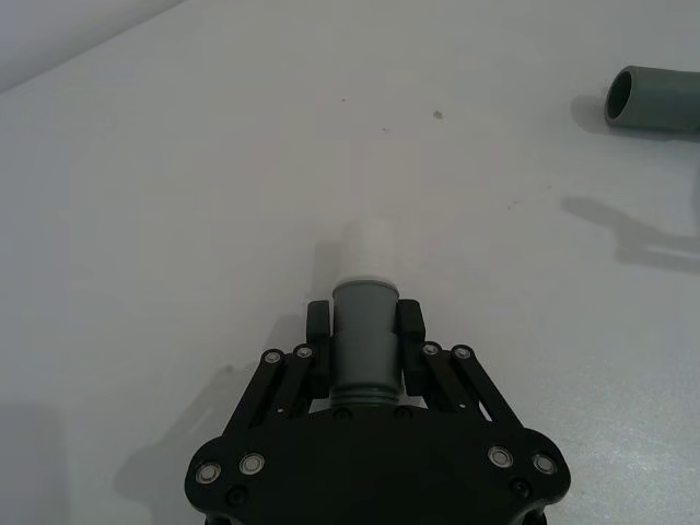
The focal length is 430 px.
> What distance is the point at 224,248 from the camera at in m? Tell me briefly.
I'd estimate 0.203 m.
> What distance is the point at 407,121 from the camera at in m? Tell me briefly.
I'd estimate 0.229 m.
> What distance is the point at 18,65 from the camera at in m? Tell me briefly.
I'd estimate 0.257 m.
> What distance is the point at 545,385 from the camera at in m? Tell me briefly.
I'd estimate 0.168 m.
> What distance is the point at 597,279 from the camera at in m? Tell me briefly.
I'd estimate 0.195 m.
> What distance is the point at 590,228 from the camera at in m? Tell me briefly.
I'd estimate 0.209 m.
